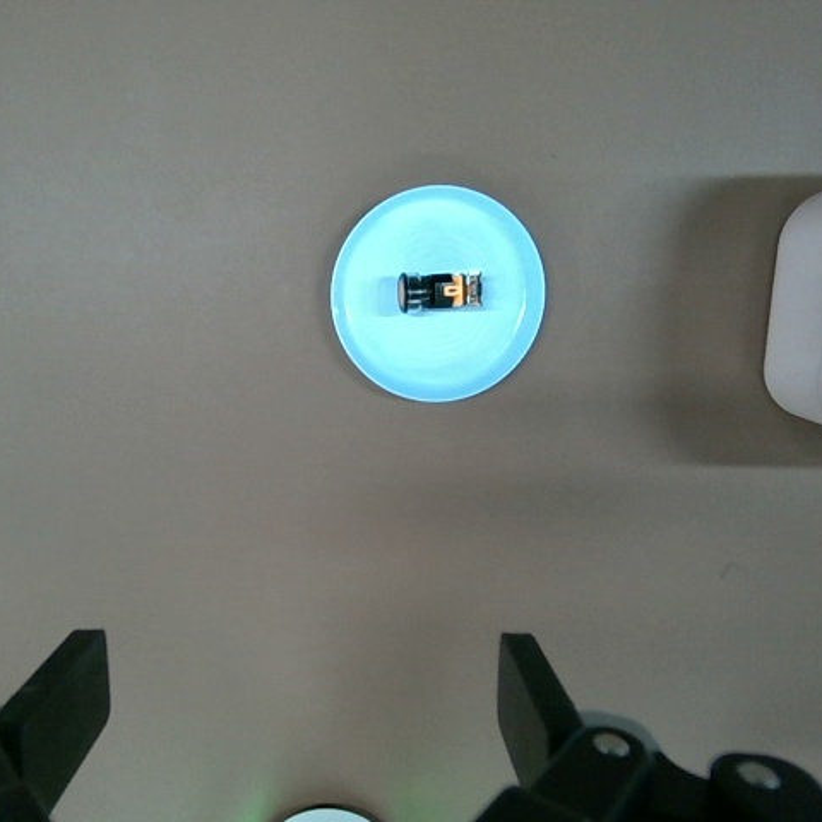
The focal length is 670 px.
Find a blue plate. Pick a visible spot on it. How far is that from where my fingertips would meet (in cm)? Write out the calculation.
Where the fingertips would meet: pixel (302, 669), depth: about 16.4 cm
Blue plate: pixel (447, 355), depth: about 59.7 cm
Ahead = object depth - fingertip depth = 59.7 - 16.4 = 43.3 cm
Right of the fingertips: about 10.3 cm
Down from the fingertips: about -11.9 cm
Distance = sqrt(ahead^2 + right^2 + down^2) = sqrt(43.3^2 + 10.3^2 + (-11.9)^2) = 46.1 cm
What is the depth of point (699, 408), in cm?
60.5
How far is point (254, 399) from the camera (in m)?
0.615
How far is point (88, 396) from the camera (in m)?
0.618
